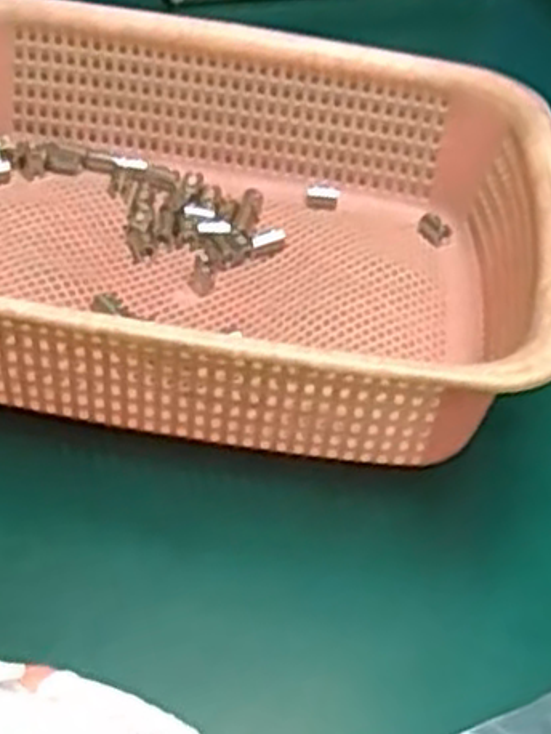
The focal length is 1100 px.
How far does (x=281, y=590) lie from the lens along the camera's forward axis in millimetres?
370

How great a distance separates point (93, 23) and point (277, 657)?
0.306 metres

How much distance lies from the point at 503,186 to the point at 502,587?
0.181m

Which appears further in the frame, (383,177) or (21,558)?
(383,177)

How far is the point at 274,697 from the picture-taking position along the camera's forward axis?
346mm

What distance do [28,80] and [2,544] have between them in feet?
0.803

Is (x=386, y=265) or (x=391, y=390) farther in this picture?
(x=386, y=265)

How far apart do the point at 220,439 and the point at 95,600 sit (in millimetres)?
73

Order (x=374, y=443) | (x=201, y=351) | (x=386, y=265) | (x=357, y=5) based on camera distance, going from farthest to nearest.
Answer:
(x=357, y=5) → (x=386, y=265) → (x=374, y=443) → (x=201, y=351)

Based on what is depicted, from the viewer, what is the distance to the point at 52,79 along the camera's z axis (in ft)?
1.711

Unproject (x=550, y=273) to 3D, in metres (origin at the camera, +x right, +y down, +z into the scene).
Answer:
(0.099, -0.034, 0.399)

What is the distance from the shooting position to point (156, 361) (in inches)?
14.53

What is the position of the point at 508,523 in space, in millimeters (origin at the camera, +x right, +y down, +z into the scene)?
(87, 58, 413)

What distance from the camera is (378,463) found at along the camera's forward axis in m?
0.404

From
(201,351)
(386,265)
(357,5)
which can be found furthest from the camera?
(357,5)

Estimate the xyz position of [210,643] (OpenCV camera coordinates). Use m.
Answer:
(-0.021, 0.090, 0.359)

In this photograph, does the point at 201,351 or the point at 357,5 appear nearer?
the point at 201,351

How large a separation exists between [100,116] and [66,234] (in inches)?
2.94

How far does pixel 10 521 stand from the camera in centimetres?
38.3

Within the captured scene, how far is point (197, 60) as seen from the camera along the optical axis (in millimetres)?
511

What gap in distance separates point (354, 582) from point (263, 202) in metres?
0.215

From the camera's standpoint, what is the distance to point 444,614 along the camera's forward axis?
0.376m

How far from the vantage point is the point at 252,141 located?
1.746 feet
